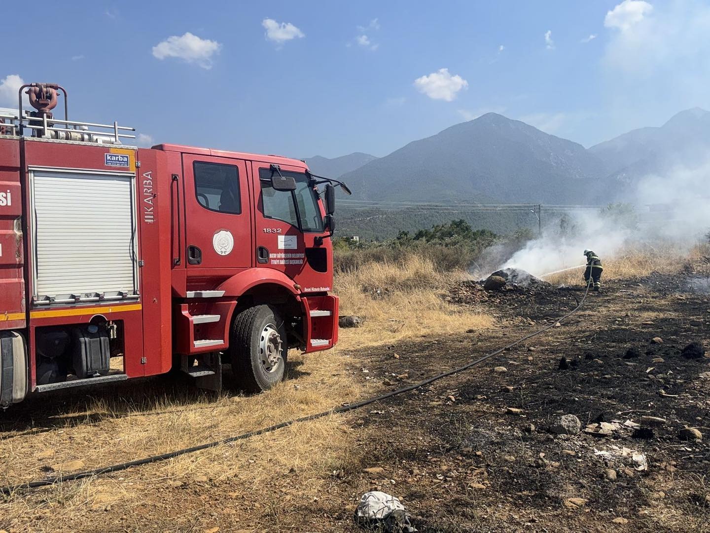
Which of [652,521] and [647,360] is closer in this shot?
[652,521]

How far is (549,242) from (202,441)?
22.2 metres

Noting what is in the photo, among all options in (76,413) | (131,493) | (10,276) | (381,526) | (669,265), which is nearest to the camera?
(381,526)

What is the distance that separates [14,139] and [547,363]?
6784 mm

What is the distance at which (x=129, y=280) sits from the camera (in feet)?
16.9

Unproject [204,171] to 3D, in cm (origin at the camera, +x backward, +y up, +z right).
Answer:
(-601, 109, -173)

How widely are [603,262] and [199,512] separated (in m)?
20.6

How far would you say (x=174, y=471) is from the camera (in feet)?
13.3

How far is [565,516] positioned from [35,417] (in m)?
5.12

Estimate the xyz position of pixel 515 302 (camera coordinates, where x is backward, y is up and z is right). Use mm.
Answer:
(-14797, -1012, 4544)

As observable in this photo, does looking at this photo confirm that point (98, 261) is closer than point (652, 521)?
No

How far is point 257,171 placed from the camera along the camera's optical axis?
6.42 metres

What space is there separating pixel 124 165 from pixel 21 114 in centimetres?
99

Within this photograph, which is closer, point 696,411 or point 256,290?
point 696,411

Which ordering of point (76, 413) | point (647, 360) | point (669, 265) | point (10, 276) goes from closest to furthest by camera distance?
point (10, 276) → point (76, 413) → point (647, 360) → point (669, 265)

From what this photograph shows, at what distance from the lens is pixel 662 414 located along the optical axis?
4.82 metres

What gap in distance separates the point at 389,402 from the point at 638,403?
2.53m

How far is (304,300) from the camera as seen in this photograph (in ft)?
22.4

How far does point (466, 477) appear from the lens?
375 cm

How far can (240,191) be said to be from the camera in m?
6.23

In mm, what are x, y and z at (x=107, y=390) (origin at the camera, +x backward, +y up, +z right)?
(-6500, -1542, -3076)

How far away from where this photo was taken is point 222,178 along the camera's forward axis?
242 inches

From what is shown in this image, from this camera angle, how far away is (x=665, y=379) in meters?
5.95
